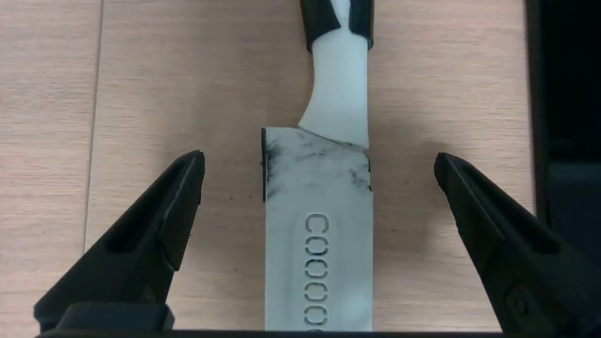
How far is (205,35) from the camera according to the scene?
0.139 m

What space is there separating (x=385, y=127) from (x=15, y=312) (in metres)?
0.188

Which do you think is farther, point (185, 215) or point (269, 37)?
point (269, 37)

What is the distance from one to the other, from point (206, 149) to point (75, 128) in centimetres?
6.1

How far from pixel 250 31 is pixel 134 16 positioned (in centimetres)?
5.5

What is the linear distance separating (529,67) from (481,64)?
0.022 m

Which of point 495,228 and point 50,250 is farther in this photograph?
point 50,250

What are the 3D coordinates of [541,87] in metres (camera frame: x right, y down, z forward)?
(0.108, -0.036, 0.136)

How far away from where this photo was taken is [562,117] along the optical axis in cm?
13.3

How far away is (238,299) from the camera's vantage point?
135 millimetres

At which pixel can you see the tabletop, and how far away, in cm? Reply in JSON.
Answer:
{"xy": [169, 84], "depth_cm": 13.8}

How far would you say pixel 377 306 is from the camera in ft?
0.435

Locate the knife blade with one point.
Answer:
(315,216)

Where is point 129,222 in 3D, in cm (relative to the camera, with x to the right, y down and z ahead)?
(-4.7, 1.5, 8.3)

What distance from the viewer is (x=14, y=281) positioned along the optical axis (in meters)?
0.138

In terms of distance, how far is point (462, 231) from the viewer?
0.346ft

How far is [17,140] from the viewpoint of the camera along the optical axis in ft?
0.454

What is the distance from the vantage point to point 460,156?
5.37 inches

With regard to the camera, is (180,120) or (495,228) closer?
(495,228)
